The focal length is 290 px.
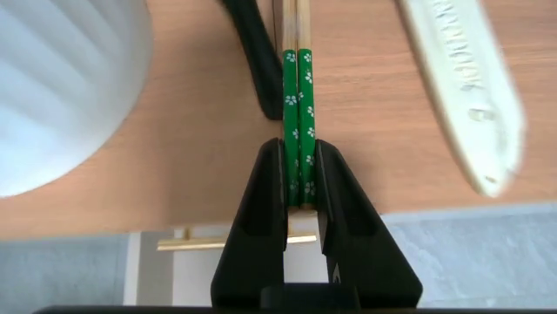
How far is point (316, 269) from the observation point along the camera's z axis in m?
0.501

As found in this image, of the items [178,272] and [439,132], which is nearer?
[439,132]

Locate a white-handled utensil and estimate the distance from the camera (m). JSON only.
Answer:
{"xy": [460, 78], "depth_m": 0.197}

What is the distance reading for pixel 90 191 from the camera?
180 mm

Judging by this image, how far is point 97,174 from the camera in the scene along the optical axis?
7.17 inches

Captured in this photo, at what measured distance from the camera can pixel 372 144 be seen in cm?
18.9

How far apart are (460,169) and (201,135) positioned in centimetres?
17.2

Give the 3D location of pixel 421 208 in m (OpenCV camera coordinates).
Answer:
(0.091, 0.033, 0.178)

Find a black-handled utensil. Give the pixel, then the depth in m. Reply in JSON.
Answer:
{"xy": [252, 60], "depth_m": 0.191}

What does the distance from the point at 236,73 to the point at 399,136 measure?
4.75 inches

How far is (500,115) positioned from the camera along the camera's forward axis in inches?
7.44

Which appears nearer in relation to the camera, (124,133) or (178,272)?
(124,133)

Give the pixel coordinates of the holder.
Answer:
[60, 87]

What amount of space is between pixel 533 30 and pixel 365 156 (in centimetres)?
17.9

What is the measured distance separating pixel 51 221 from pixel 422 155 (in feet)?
0.796

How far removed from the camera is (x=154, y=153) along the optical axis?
0.186m

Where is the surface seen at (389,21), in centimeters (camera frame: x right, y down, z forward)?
(8.8, -10.5, 22.2)

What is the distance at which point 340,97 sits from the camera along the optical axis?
0.198m

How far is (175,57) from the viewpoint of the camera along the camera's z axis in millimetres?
204
